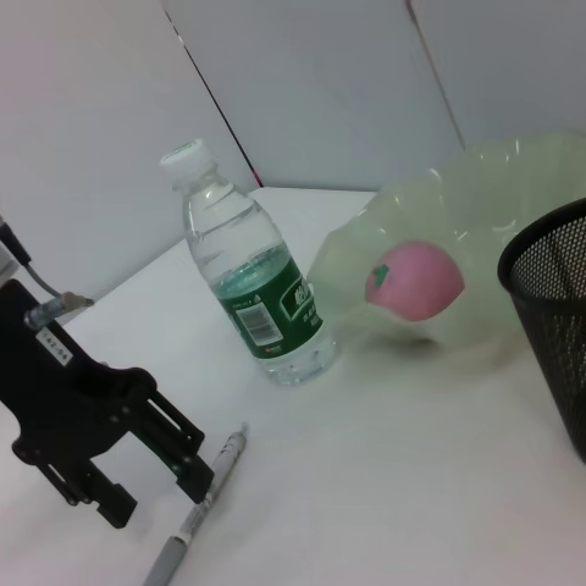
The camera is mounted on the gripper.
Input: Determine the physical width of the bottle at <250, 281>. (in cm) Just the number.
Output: 5.7
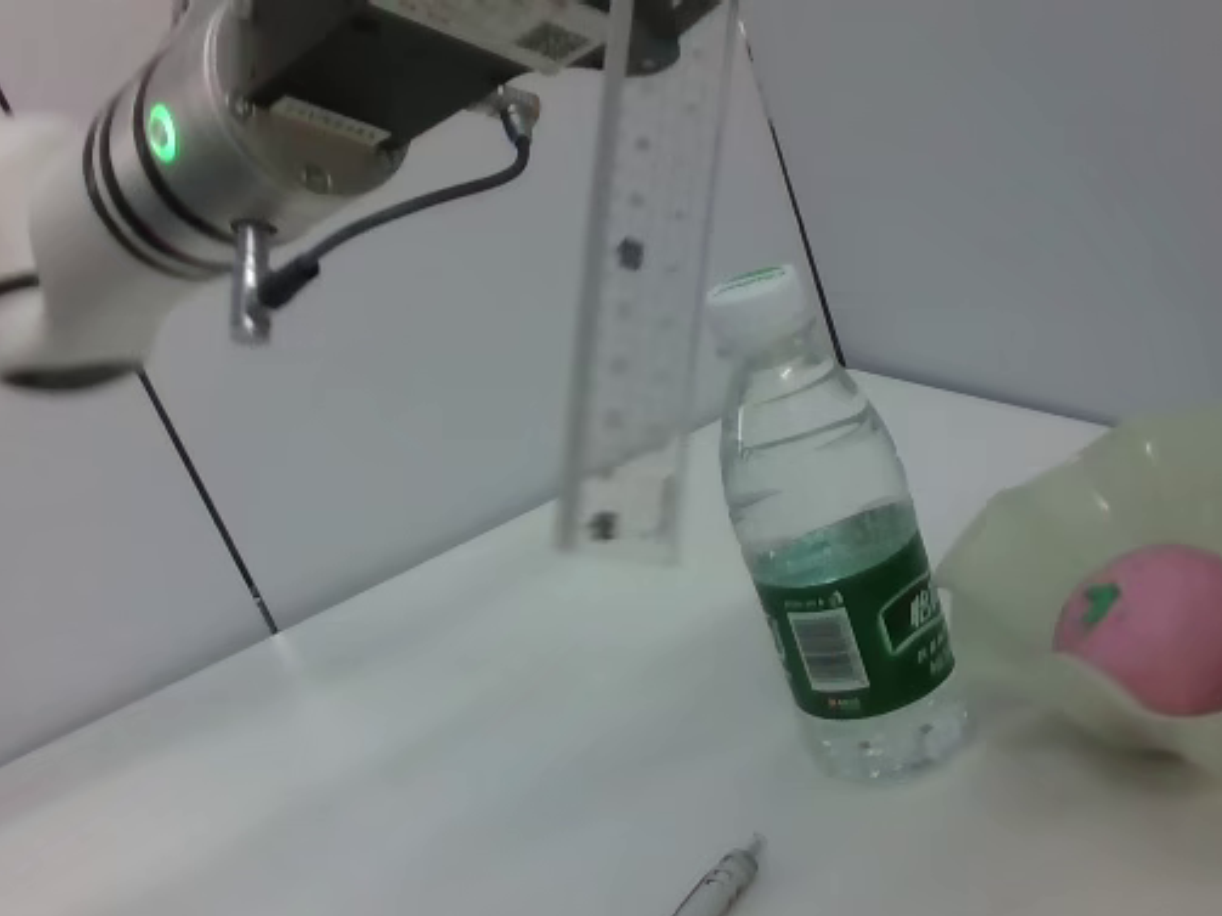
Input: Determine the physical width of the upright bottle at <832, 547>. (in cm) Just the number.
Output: 5.7
